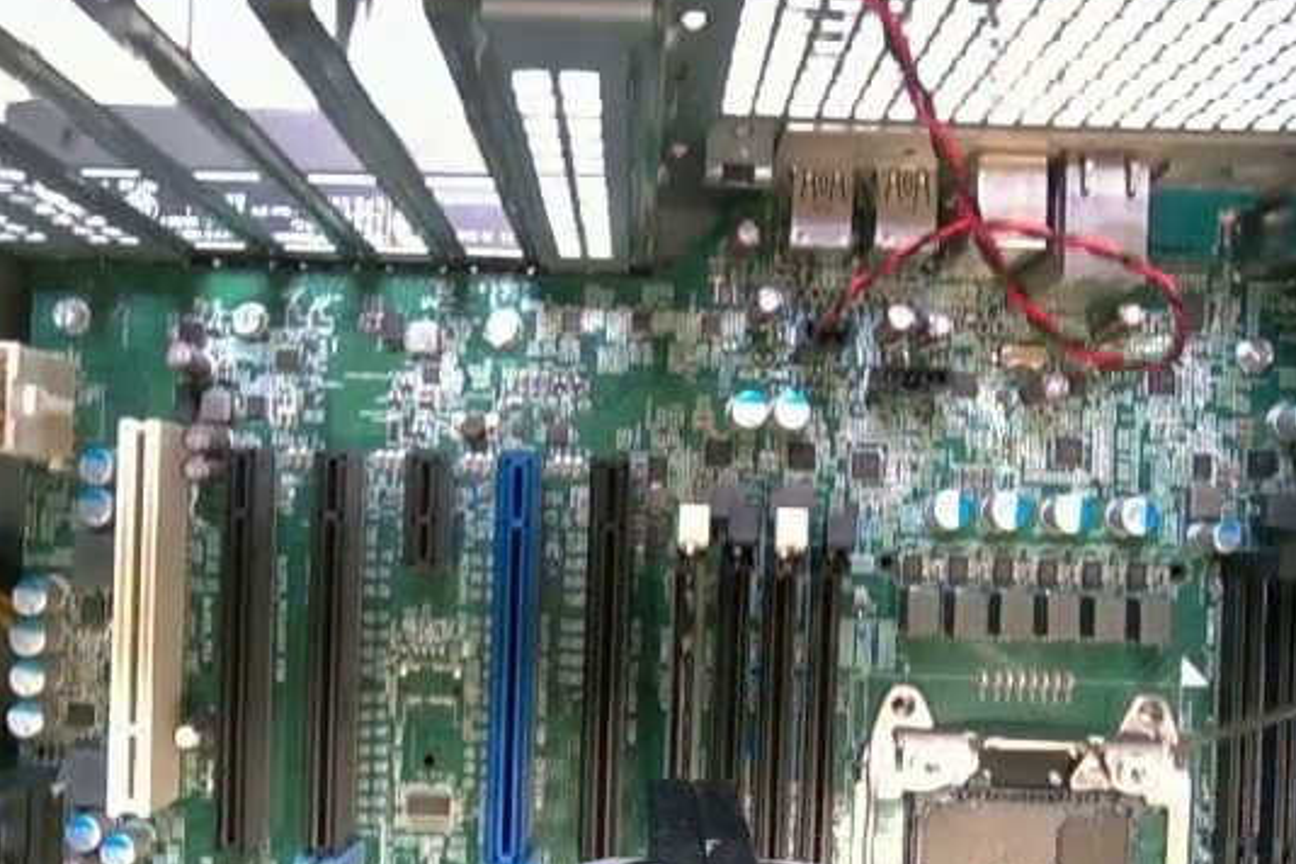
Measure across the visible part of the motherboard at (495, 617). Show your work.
Actual span ≈ 27.3 cm
Endpoints: (15, 645), (1225, 576)
Span in the image = sqrt((1225 - 15)^2 + (645 - 576)^2) = 1212 px
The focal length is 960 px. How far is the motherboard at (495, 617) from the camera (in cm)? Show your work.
Distance from the camera = focal length * actual span / span in the image = 960 * 27.3 / 1212 = 21.6 cm
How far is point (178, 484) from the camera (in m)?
0.212
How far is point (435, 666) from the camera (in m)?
0.219
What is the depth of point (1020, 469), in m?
0.217
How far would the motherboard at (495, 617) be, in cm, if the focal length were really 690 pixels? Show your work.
Distance from the camera = focal length * actual span / span in the image = 690 * 27.3 / 1212 = 15.5 cm
